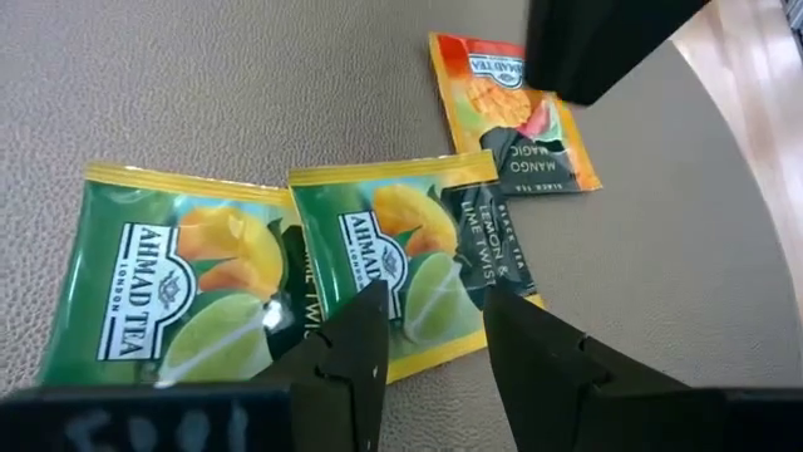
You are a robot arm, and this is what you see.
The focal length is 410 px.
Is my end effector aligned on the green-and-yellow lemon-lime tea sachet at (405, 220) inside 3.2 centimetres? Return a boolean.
true

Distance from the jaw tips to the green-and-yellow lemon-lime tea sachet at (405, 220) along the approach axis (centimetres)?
2.9 centimetres from the fingertips.

